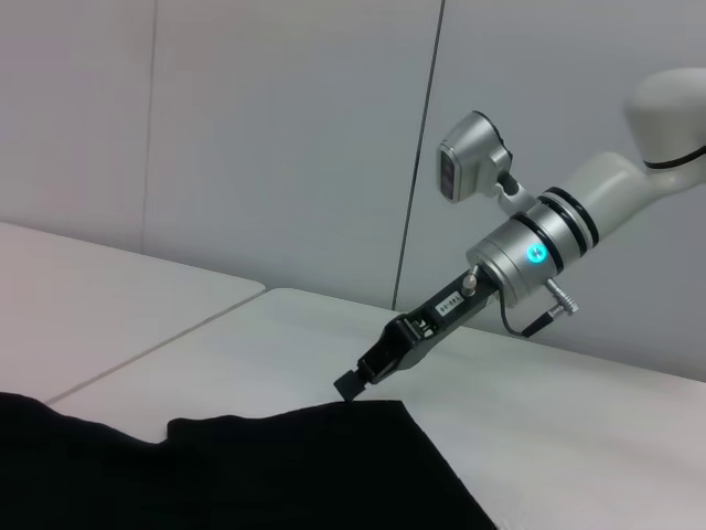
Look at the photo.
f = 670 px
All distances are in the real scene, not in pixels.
### What is the Euclidean distance between the spot at (47, 50) and the spot at (509, 236)? Reply in plain English.
Estimated: 29.7 inches.

### Estimate, in the real 3D scene, the distance from the spot at (38, 124) to the spot at (209, 288). Reply in plain English.
Somewhere around 15.0 inches.

### How much greater is the camera distance to the spot at (209, 288) than to the spot at (120, 434)? Reply in plain English.
15.3 inches more distance.

### Camera distance of the spot at (30, 64)? Reply in plain English.
Its depth is about 37.9 inches.

### What distance is the spot at (38, 124) from the camera at? Reply in plain English.
Close to 38.6 inches.

### Is the spot at (608, 476) nearer the camera than the spot at (47, 50), or is it the reverse? Reply in plain English.
The spot at (608, 476) is in front.

### Give the depth of the spot at (509, 236) relative to the camera. Reply in plain English.
Around 19.8 inches.

### Say how far the spot at (608, 476) is from the spot at (30, 64). Reply in plain English.
It's about 35.6 inches.

